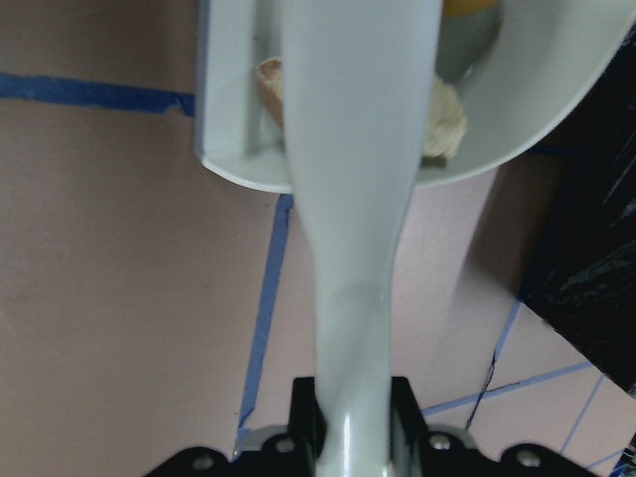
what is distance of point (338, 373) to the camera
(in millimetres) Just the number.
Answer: 134
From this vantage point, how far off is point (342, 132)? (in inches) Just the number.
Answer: 4.9
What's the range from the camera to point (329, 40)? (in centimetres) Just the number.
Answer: 11.7
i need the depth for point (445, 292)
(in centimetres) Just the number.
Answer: 34.3
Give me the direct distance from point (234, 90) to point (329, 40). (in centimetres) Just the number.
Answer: 9.7
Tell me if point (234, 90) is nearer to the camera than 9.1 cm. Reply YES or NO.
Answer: NO
